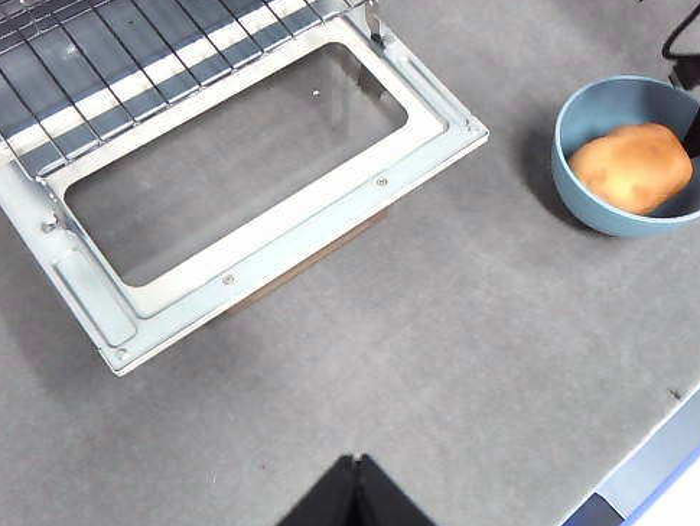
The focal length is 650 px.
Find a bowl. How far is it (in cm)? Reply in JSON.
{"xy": [608, 104], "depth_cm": 47.5}
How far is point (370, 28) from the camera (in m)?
0.479
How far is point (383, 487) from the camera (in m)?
0.113
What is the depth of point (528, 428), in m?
0.431
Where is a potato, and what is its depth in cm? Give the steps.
Position in the image: (637, 166)
Endpoints: (609, 134), (661, 203)
Size in the image = √((661 − 609)² + (203 − 134)²) = 86 px
Real size ≈ 6.0 cm
Depth = focal length × real size / size in the image = 650 × 6.0 / 86 = 45.3 cm
